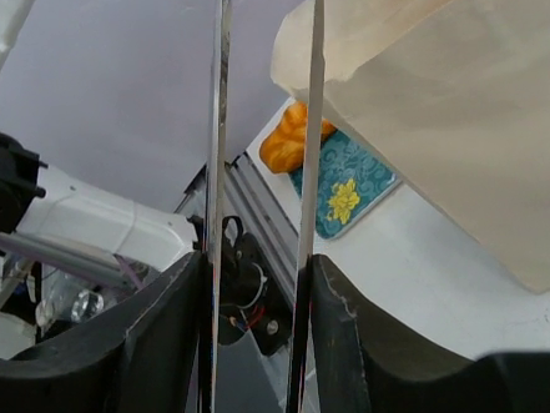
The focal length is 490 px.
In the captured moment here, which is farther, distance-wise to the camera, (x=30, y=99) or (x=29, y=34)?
(x=30, y=99)

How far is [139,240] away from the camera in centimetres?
55.8

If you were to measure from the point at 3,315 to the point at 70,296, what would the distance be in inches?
25.64

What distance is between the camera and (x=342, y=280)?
0.375ft

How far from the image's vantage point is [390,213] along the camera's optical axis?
1.955 ft

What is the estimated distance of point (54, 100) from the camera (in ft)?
2.505

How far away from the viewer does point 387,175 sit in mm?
619

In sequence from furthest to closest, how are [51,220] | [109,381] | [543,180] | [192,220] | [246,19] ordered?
[246,19]
[192,220]
[51,220]
[543,180]
[109,381]

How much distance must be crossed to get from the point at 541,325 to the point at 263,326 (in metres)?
0.355

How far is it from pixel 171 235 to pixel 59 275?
2.162 feet

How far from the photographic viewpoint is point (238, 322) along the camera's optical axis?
693 mm

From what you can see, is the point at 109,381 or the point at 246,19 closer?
the point at 109,381

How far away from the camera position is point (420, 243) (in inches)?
21.60

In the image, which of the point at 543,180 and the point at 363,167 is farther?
the point at 363,167

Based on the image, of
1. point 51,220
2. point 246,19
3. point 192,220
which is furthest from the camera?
point 246,19

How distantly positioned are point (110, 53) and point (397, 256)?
1.741 feet

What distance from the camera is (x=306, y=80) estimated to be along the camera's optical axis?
29.7 cm

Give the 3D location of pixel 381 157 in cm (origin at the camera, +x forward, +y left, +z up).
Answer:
(31.8, -6.9, 3.2)

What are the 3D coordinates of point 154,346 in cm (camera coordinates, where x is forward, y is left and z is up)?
(8.6, 2.1, -2.5)

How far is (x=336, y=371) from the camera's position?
0.275ft

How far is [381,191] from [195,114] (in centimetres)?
40.2

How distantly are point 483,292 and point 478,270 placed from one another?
0.024 metres

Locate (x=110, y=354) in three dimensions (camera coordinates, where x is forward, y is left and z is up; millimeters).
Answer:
(70, 24, -21)
